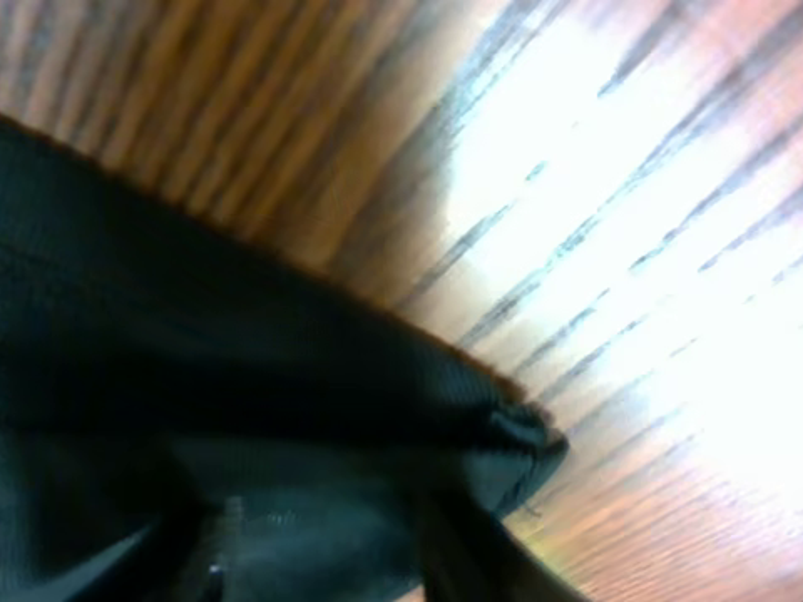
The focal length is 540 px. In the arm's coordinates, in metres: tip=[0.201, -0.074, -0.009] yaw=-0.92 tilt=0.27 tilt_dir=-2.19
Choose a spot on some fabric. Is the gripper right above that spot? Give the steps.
Fabric: pixel (89, 390)
Going straight down, the gripper lands at: (323, 498)
Offset right in the image ≈ -0.033 m
Offset up in the image ≈ 0.030 m
Image right, in the arm's axes = (cos(yaw), sin(yaw)) = (cos(-0.92), sin(-0.92)) = (0.606, -0.796)
Image up, in the arm's axes = (-sin(yaw), cos(yaw)) = (0.796, 0.606)
Move = offset right × image right + offset up × image up = -0.033 × (0.606, -0.796) + 0.030 × (0.796, 0.606) = (0.004, 0.044) m
Target = tip + move = (0.201, -0.074) + (0.004, 0.044) = (0.205, -0.030) m
Length of the move = √(0.004² + 0.044²) = 0.044 m
Lined up (within 0.02 m)? 0.044 ≥ 0.02, so no
